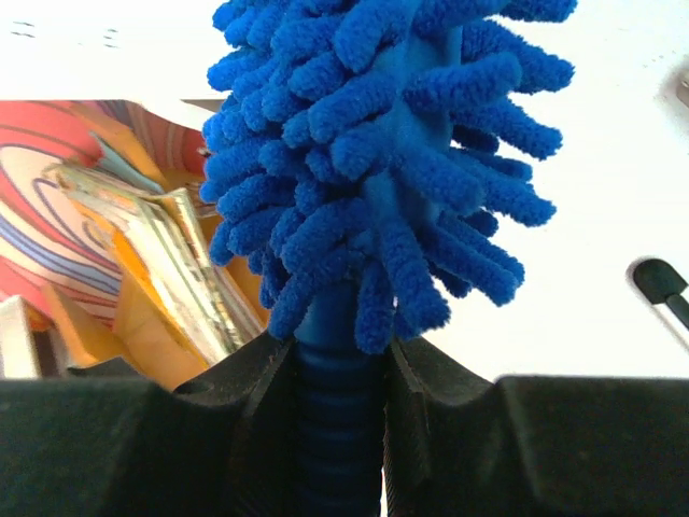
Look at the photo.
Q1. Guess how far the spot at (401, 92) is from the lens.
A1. 8.1 cm

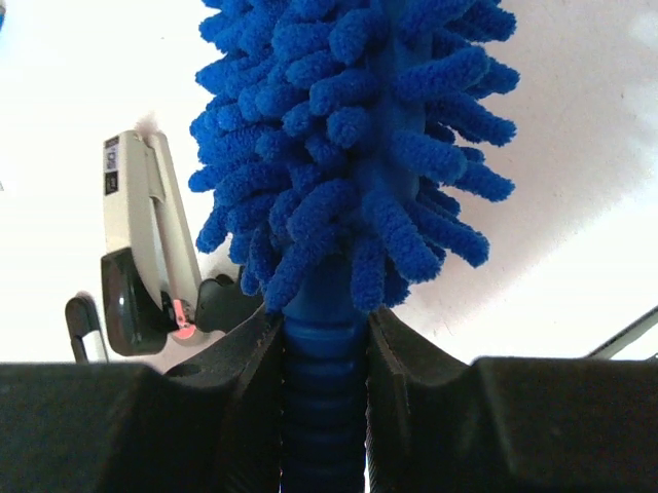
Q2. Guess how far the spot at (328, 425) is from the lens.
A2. 10.6 cm

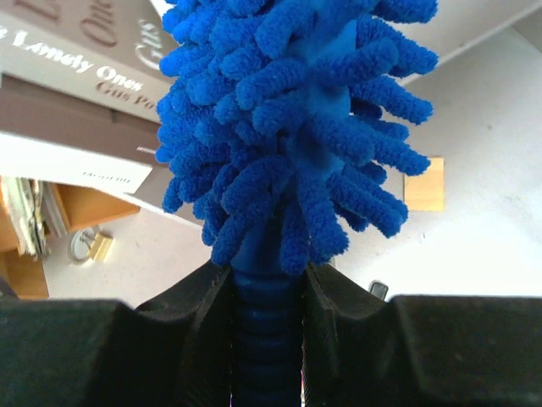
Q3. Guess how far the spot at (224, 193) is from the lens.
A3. 9.1 cm

